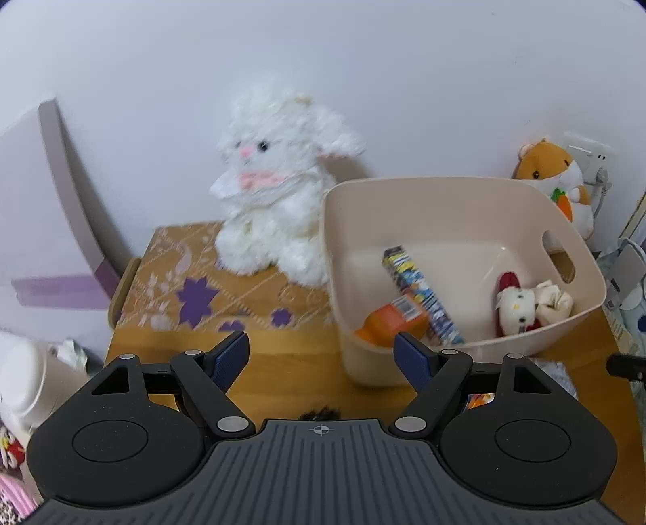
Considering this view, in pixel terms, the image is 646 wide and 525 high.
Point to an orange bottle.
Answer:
[390, 323]

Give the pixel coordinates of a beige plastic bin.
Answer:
[479,236]

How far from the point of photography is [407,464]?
4.1 centimetres

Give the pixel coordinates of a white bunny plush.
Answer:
[279, 186]

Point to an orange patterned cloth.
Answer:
(210, 283)

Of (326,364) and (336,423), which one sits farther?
(326,364)

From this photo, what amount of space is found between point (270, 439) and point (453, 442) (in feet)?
0.150

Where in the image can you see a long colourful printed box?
[420,289]

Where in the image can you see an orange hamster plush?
(559, 178)

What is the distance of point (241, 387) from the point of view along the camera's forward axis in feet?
0.751

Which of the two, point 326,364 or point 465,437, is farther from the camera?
point 326,364

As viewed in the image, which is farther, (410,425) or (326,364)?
(326,364)

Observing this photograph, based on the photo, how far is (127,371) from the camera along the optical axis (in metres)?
0.068

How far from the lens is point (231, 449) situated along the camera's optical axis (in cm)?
4.5

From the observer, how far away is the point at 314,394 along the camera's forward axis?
0.739 feet

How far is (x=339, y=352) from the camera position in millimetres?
247

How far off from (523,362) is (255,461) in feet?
0.331

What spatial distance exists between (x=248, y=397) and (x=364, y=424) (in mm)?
209

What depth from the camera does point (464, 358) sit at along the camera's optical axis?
0.083m

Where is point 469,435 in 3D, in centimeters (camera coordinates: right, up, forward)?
(3.9, -4.3, 4.5)

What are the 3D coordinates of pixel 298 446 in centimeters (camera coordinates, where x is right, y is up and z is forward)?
(-0.5, -4.2, 4.8)

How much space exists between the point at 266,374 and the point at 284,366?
0.070 feet

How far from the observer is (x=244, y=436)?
51 millimetres
